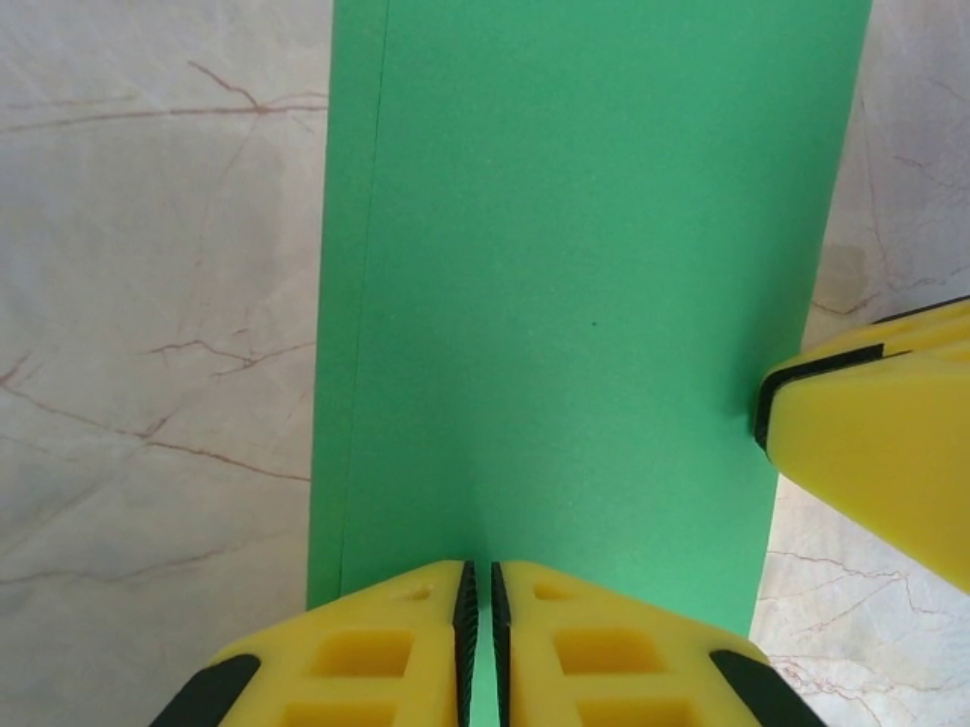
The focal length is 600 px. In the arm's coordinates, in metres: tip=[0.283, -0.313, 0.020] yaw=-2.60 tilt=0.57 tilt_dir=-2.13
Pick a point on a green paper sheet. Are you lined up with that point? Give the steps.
Green paper sheet: at (581, 190)
Where the gripper would land: (476, 585)
Error right in the image ≈ 0.018 m
Error up in the image ≈ 0.061 m
Image right, in the arm's axes = (cos(yaw), sin(yaw)) = (cos(-2.60), sin(-2.60)) = (-0.857, -0.516)
Image up, in the arm's axes = (-sin(yaw), cos(yaw)) = (0.516, -0.857)
Move = error right × image right + error up × image up = 0.018 × (-0.857, -0.516) + 0.061 × (0.516, -0.857) = (0.016, -0.062) m
New position = tip + move = (0.283, -0.313) + (0.016, -0.062) = (0.299, -0.375) m
Distance to move = √(0.016² + (-0.062)²) = 0.064 m
Lined up (within 0.02 m)? 0.064 ≥ 0.02, so no
